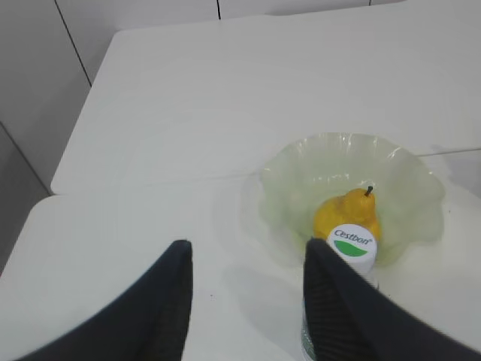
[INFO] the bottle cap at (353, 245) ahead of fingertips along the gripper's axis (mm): 112
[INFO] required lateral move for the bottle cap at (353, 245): right
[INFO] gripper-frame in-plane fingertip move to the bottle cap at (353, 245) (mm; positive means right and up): [72, -64]
